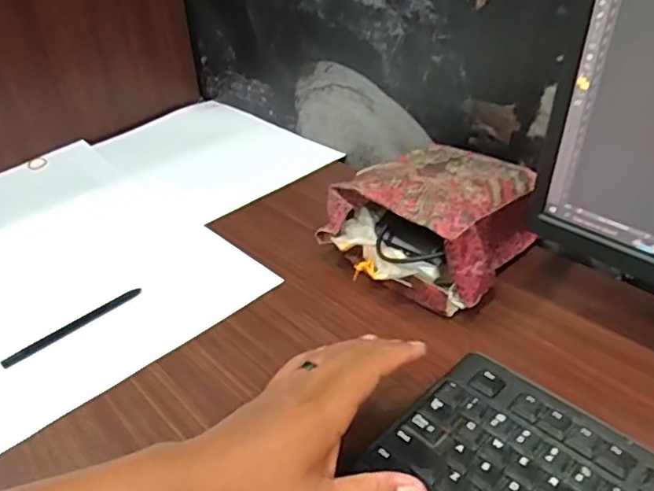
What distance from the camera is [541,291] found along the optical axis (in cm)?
52.8

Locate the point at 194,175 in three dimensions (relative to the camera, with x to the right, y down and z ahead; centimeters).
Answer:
(-20.6, -10.8, 86.2)

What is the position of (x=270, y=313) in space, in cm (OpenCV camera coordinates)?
(-5.3, 6.3, 52.1)

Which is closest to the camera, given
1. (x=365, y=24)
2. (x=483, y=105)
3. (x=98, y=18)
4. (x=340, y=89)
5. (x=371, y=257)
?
(x=371, y=257)

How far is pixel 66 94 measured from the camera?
83.3cm

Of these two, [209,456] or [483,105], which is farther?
[483,105]

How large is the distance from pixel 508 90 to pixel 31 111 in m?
0.666

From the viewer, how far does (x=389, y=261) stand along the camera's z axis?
0.499 meters

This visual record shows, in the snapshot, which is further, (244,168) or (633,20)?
(244,168)

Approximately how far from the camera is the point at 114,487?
301mm

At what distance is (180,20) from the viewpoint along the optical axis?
0.884m

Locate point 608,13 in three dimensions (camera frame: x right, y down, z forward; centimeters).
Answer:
(17.4, -14.4, 36.6)

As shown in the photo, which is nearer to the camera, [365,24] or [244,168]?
[365,24]

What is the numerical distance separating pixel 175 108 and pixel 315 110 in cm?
29.4

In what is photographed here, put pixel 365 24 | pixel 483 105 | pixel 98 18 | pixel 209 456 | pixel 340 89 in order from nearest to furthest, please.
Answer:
1. pixel 209 456
2. pixel 483 105
3. pixel 365 24
4. pixel 340 89
5. pixel 98 18

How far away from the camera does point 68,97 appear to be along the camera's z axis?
0.836 m

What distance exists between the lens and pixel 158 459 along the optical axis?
31.3 centimetres

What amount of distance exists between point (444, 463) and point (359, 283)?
21.1cm

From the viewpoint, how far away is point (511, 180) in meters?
0.525

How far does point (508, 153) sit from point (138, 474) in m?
0.461

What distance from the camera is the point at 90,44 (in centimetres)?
82.7

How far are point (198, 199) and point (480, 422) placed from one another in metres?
0.599

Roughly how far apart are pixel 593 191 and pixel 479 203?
0.091 meters
